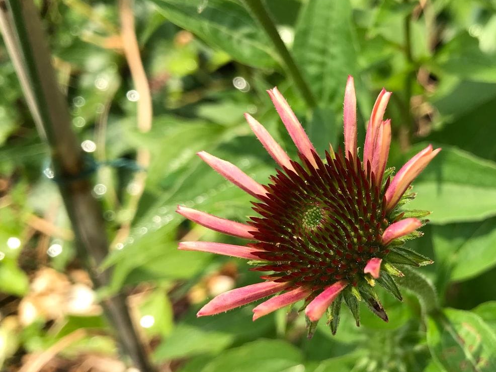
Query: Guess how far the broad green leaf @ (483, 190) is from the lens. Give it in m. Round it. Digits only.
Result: 0.19
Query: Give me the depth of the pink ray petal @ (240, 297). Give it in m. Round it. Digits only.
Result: 0.14
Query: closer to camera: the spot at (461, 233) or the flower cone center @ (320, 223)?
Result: flower cone center @ (320, 223)
